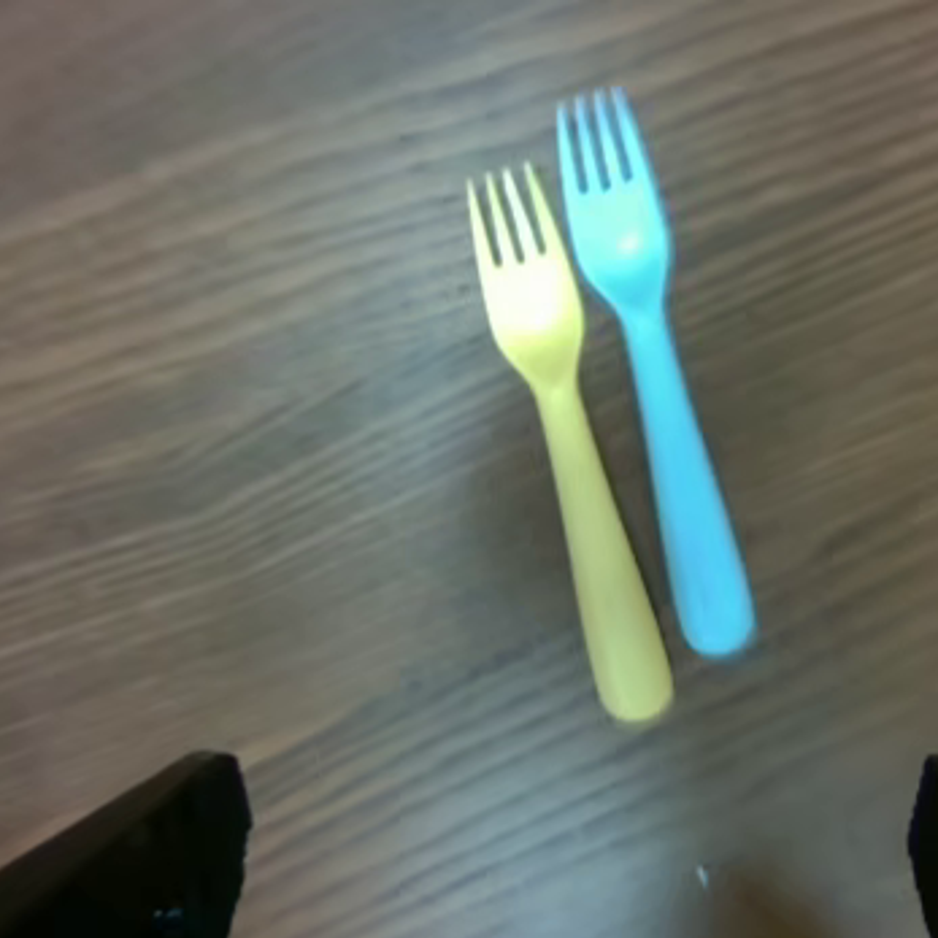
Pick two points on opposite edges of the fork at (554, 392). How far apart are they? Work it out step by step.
True span ≈ 16.0 cm
Opposite edges: (502, 183), (637, 720)
Span in pixels = √((637 - 502)² + (720 - 183)²) = 554 px
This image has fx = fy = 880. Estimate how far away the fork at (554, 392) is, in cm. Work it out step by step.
Depth = focal length × true span / span in pixels = 880 × 16.0 / 554 = 25.4 cm
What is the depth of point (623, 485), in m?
0.256
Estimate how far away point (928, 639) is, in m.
0.267
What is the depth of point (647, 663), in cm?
26.0
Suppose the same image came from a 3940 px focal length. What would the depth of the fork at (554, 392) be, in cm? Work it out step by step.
Depth = focal length × true span / span in pixels = 3940 × 16.0 / 554 = 113.8 cm
